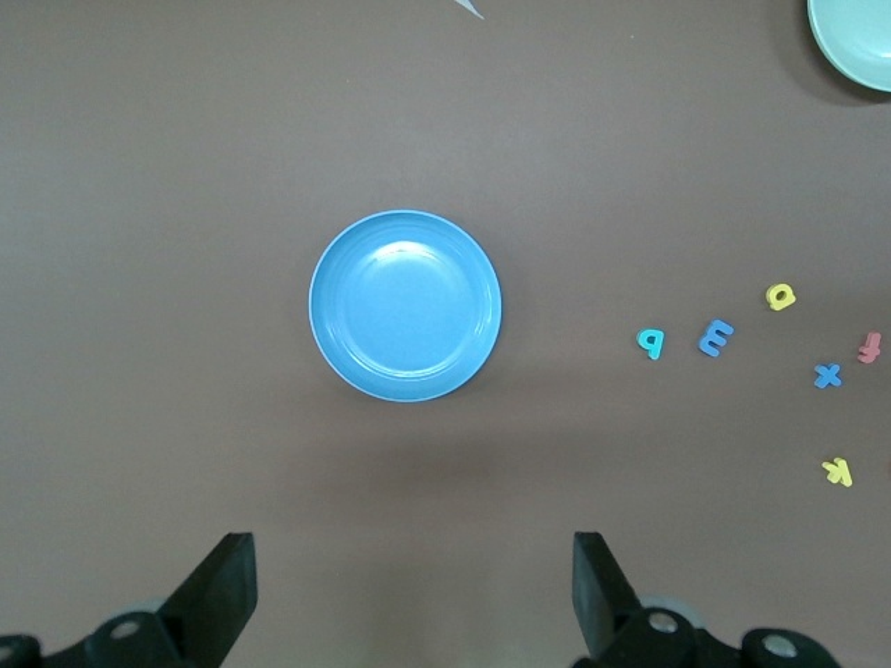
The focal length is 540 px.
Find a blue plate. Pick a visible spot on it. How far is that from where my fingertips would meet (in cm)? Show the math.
Where the fingertips would meet: at (416, 543), depth ≈ 16.4 cm
Blue plate: at (404, 291), depth ≈ 56.9 cm
Forward = object depth − fingertip depth = 56.9 − 16.4 = 40.5 cm
Right of the fingertips ≈ -3.7 cm
Down from the fingertips ≈ -11.3 cm
Distance = √(forward² + right² + down²) = √(40.5² + (-3.7)² + (-11.3)²) = 42.2 cm
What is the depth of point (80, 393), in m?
0.599
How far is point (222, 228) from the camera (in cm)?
56.6
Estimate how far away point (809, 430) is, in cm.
58.9
